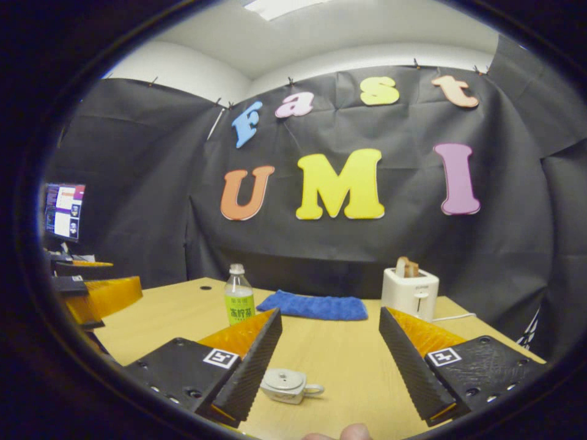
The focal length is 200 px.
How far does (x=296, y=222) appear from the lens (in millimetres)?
807

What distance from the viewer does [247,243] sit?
0.894m

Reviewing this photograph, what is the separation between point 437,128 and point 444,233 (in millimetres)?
502

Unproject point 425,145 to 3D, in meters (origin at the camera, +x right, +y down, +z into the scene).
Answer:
(0.500, -0.346, 0.580)

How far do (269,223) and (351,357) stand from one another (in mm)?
680

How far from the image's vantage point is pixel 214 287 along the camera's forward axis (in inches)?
31.19

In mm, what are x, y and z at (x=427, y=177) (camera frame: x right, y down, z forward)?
(472, -182, 565)

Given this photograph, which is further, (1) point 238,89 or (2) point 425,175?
(1) point 238,89

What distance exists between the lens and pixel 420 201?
1.881 feet

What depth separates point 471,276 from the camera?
1.475ft

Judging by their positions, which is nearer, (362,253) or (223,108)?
(362,253)

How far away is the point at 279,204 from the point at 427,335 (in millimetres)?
817

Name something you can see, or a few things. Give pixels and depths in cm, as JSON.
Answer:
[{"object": "cloth", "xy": [313, 307], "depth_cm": 58.5}, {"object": "toaster", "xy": [409, 293], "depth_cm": 37.9}, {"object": "counter", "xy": [335, 354], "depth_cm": 31.9}, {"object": "bottle", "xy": [238, 299], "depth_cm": 33.9}]

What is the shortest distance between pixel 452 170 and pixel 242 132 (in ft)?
3.865

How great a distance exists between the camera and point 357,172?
723 millimetres

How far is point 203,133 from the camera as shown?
1.203 m

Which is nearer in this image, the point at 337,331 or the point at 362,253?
the point at 337,331

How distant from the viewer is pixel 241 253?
90.1 centimetres
